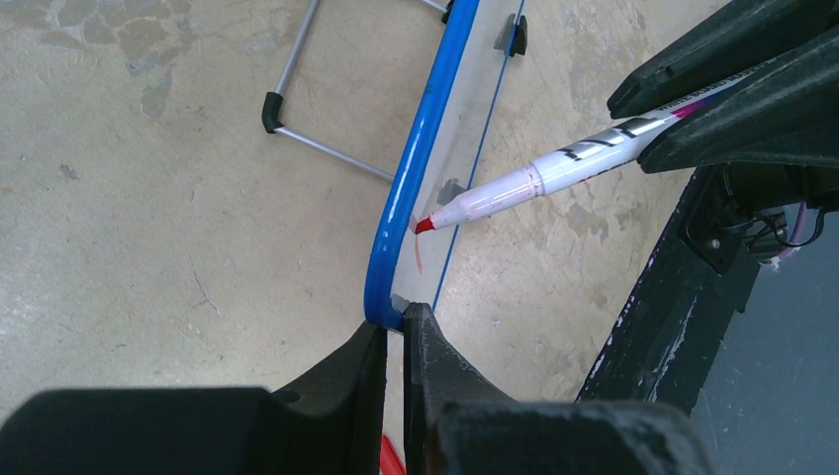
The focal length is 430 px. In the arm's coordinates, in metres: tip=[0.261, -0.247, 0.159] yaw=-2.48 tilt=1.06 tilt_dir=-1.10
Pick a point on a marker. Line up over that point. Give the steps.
Marker: pixel (612, 147)
Where the gripper would land: (338, 315)
Offset right in the image ≈ 0.032 m
Offset up in the image ≈ 0.038 m
Image right, in the arm's axes = (cos(yaw), sin(yaw)) = (cos(-2.48), sin(-2.48)) = (-0.789, -0.614)
Image up, in the arm's axes = (-sin(yaw), cos(yaw)) = (0.614, -0.789)
Move = offset right × image right + offset up × image up = 0.032 × (-0.789, -0.614) + 0.038 × (0.614, -0.789) = (-0.002, -0.050) m
Target = tip + move = (0.261, -0.247) + (-0.002, -0.050) = (0.259, -0.297) m
Distance to move = √((-0.002)² + (-0.050)²) = 0.050 m
Lined up already (within 0.02 m)? 0.050 ≥ 0.02, so no
